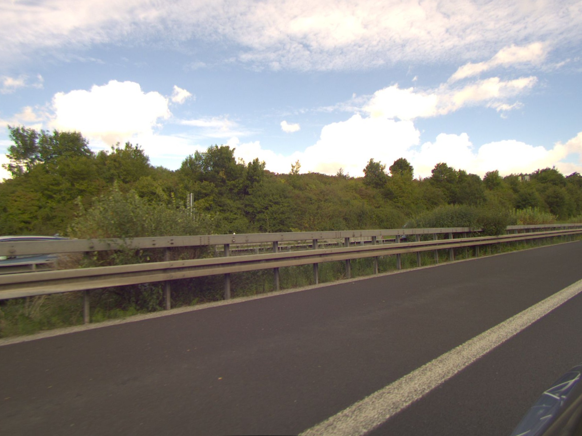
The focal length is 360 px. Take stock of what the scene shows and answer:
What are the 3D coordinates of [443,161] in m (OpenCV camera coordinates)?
(32.19, -11.51, 79.16)

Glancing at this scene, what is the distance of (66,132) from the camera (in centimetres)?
3989

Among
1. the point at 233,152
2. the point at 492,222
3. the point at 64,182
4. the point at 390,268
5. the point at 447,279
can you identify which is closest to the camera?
the point at 447,279

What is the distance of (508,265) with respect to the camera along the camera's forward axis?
37.1 ft

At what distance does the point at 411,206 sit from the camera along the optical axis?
6459 cm

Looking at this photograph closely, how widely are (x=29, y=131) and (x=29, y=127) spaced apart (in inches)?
17.6

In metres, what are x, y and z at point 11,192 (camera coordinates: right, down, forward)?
(-28.29, -2.53, 34.63)

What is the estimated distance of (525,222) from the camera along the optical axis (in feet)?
73.1

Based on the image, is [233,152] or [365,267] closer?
[365,267]

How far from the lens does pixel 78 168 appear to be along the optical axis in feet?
122

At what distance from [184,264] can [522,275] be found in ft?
27.4

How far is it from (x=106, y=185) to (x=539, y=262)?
41.9 m

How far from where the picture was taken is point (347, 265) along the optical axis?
1033 centimetres

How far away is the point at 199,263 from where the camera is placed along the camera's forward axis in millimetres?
6368

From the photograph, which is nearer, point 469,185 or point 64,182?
point 64,182

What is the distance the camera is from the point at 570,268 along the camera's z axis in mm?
11054

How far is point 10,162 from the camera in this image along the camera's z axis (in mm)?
37336

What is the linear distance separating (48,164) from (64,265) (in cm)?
4007

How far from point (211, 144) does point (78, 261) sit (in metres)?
43.2

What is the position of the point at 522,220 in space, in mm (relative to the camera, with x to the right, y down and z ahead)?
(13141, 123, 21545)

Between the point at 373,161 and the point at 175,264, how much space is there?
215 feet

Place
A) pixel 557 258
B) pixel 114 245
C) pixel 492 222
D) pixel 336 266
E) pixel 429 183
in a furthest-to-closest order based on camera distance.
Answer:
pixel 429 183 → pixel 492 222 → pixel 557 258 → pixel 336 266 → pixel 114 245

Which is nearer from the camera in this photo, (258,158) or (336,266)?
(336,266)
